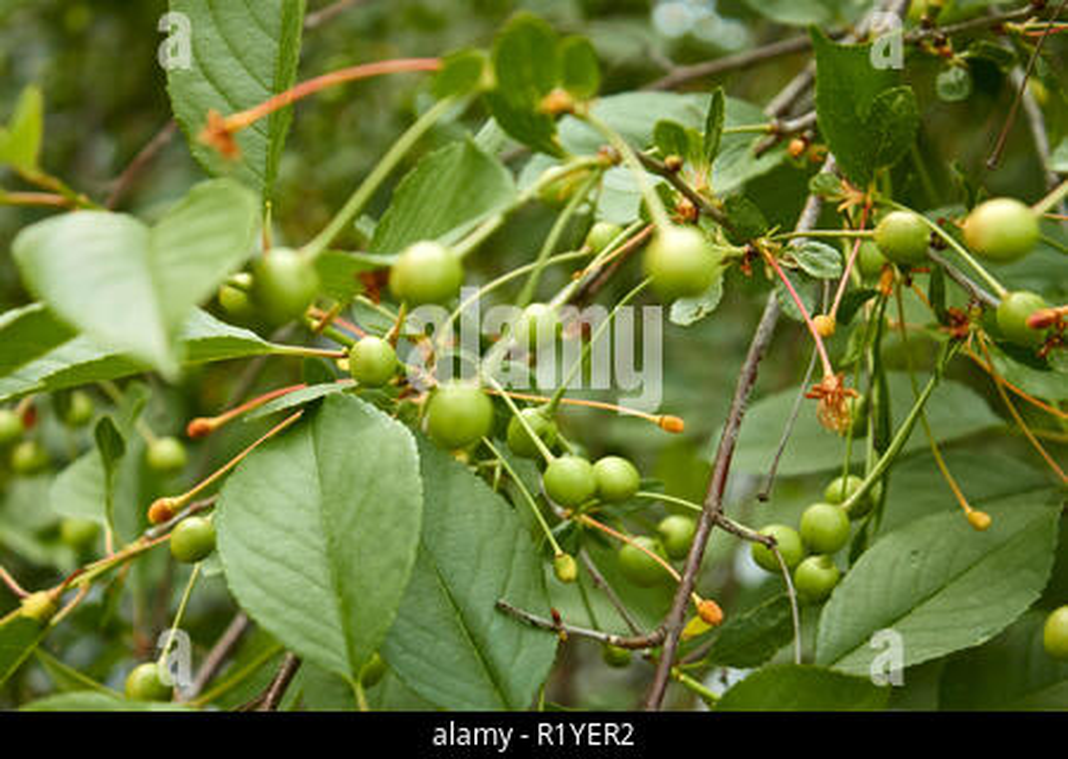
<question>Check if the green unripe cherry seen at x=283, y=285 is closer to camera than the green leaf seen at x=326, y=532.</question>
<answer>Yes.</answer>
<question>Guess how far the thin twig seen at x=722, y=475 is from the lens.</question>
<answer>Approx. 10.5 inches.</answer>
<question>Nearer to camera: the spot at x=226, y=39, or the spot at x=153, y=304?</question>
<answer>The spot at x=153, y=304.</answer>
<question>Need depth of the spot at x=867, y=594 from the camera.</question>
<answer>Approx. 11.2 inches.</answer>
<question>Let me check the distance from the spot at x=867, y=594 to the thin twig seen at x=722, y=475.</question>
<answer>Approx. 1.6 inches.</answer>
